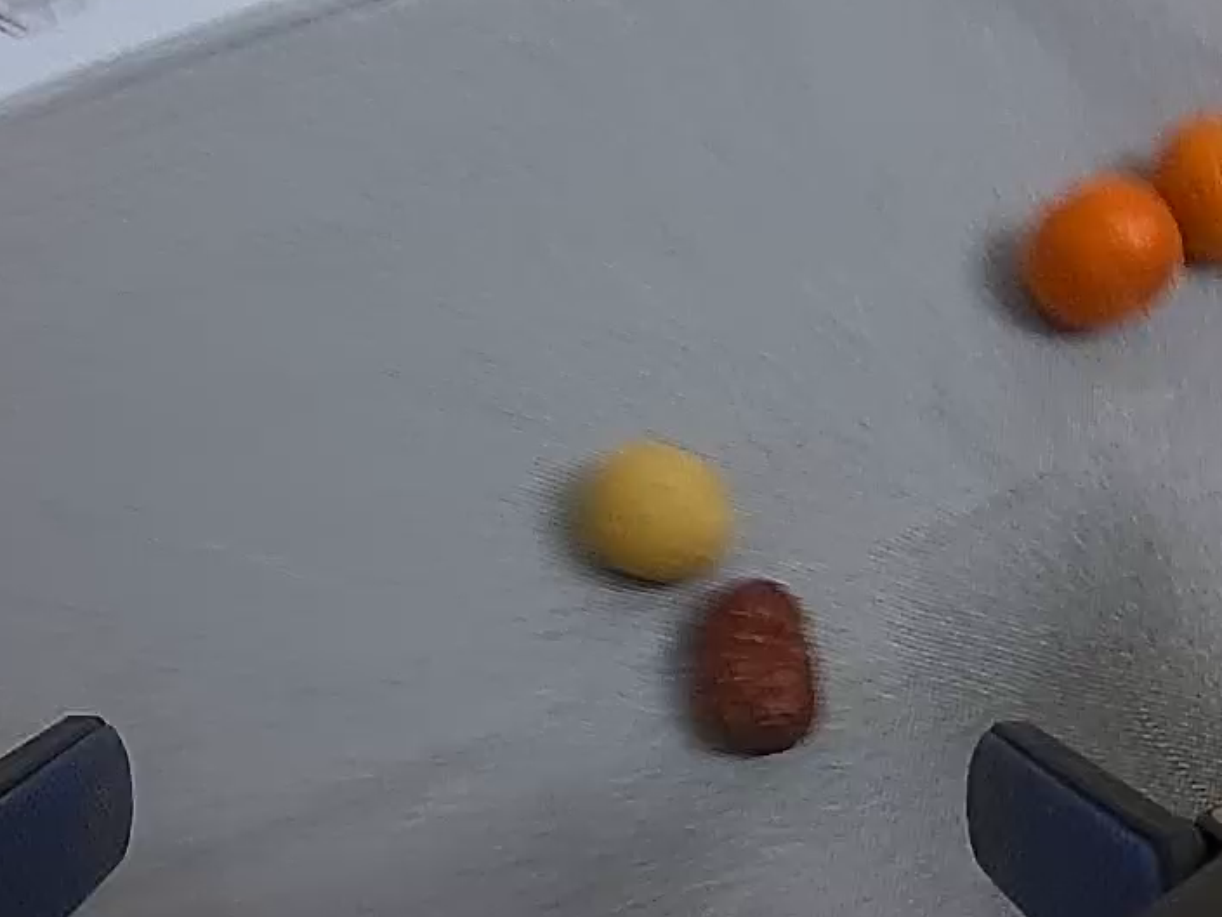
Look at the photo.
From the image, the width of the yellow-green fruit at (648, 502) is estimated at 2.8 cm.
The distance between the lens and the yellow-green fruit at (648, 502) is 23.6 cm.
